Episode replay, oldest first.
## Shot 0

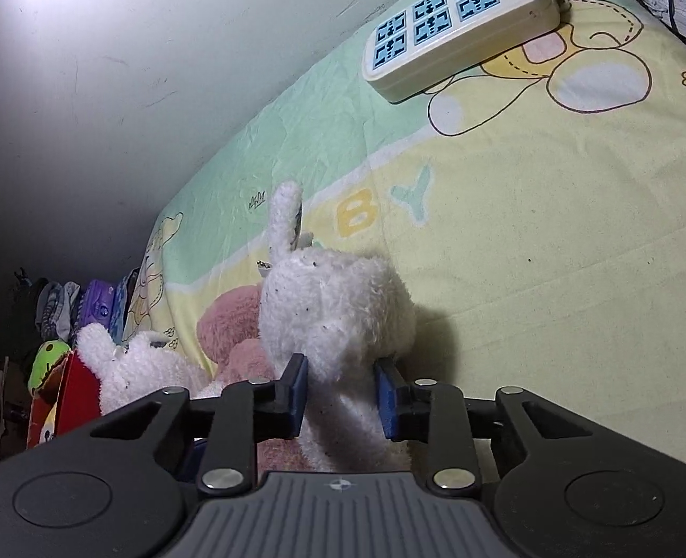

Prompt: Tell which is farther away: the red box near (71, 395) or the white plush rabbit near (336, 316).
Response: the red box

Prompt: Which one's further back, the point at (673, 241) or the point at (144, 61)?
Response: the point at (144, 61)

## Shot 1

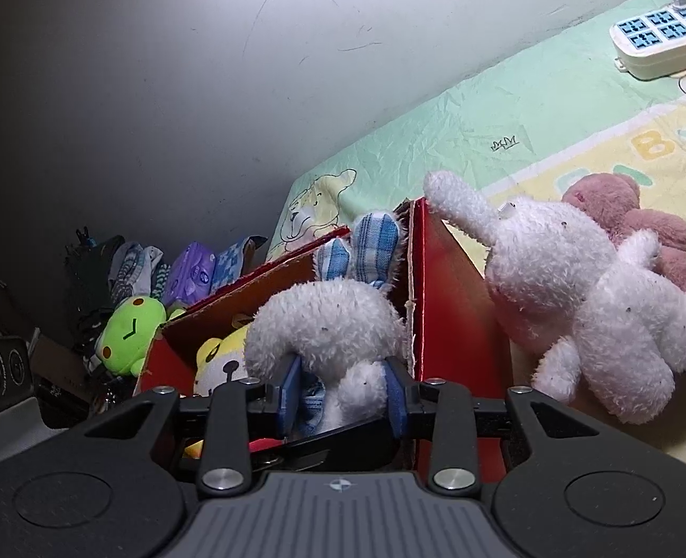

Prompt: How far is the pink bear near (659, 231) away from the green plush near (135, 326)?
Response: 0.616 meters

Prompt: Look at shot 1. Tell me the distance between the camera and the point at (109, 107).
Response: 0.604 meters

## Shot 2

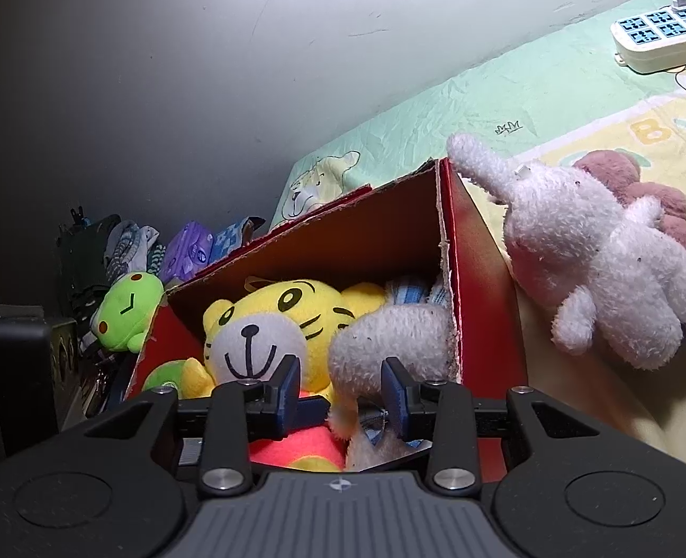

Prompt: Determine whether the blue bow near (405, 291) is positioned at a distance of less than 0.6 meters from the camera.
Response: yes

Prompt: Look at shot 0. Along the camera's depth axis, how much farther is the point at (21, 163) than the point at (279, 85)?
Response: 0.075 meters

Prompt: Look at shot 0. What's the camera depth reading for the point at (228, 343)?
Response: 0.237 meters

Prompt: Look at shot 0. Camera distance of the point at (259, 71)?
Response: 0.470 meters

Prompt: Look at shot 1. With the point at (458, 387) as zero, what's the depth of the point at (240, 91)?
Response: 0.479 meters

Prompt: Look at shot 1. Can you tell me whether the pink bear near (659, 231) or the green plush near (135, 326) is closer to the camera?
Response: the pink bear

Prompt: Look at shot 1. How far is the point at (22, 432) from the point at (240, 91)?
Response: 0.583 meters

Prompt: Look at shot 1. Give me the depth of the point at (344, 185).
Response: 0.546 meters

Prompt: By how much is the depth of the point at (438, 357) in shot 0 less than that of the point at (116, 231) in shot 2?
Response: 0.535 meters

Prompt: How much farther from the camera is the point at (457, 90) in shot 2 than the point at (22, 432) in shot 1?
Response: 0.368 meters

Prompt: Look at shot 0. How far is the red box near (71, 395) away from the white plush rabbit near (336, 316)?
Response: 0.225 meters

